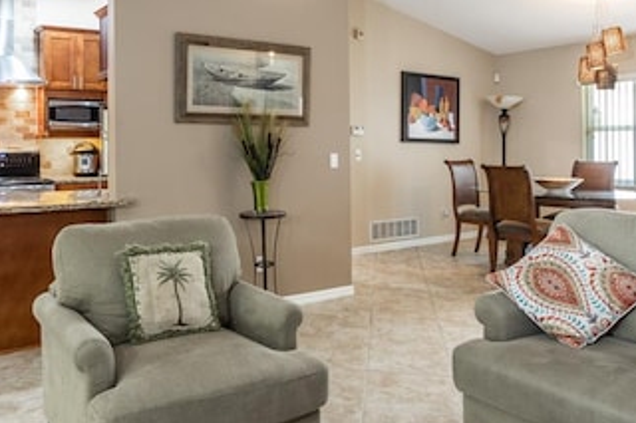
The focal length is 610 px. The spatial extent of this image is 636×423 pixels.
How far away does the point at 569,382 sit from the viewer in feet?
7.09

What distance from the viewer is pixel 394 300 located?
198 inches

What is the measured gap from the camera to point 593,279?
8.33ft

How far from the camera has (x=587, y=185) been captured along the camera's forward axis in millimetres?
6548

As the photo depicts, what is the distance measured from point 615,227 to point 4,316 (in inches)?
131

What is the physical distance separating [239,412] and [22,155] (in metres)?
4.89

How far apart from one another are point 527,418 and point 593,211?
3.38 feet

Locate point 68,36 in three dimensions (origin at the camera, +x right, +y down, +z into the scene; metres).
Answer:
(-2.58, -1.80, 5.88)

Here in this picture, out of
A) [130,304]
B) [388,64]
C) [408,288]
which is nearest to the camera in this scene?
[130,304]

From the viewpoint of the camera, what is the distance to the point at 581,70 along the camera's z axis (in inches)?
208

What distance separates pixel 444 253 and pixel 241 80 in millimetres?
3638

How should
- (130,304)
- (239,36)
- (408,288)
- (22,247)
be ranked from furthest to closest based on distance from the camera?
(408,288) > (239,36) > (22,247) > (130,304)

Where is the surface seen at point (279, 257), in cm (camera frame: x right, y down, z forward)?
(-32, 34, 480)

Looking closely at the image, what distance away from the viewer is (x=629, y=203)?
673 cm

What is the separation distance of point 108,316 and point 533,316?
5.41ft

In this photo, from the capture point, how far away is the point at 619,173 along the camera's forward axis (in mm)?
7388

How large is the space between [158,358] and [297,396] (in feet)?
1.64

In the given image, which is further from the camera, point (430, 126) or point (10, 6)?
point (430, 126)

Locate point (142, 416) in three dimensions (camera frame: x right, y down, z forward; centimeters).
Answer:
(-53, 60, 186)

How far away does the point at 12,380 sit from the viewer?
3241 mm

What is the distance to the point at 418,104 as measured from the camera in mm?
7412

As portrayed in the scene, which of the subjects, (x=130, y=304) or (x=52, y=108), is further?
(x=52, y=108)
